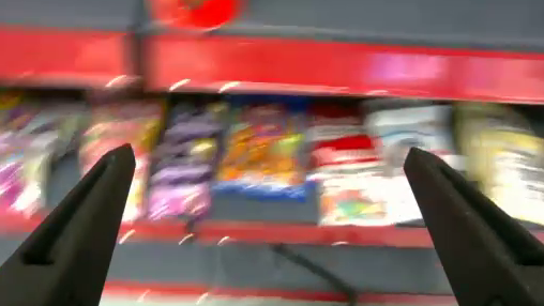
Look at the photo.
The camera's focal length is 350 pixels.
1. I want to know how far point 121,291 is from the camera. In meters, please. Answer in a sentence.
The z-distance from the camera to point 121,291 is 0.915 m.
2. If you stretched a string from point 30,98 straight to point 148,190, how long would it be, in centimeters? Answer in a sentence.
The distance of point 30,98 from point 148,190 is about 35.0 cm.
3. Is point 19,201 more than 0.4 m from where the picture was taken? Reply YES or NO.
YES
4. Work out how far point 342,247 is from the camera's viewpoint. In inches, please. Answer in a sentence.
Measured from the camera, point 342,247 is 40.3 in away.
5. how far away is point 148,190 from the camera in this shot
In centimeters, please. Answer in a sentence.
Point 148,190 appears at a camera distance of 61.9 cm.
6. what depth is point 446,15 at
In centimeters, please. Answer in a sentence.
The range from the camera to point 446,15 is 30.4 cm.
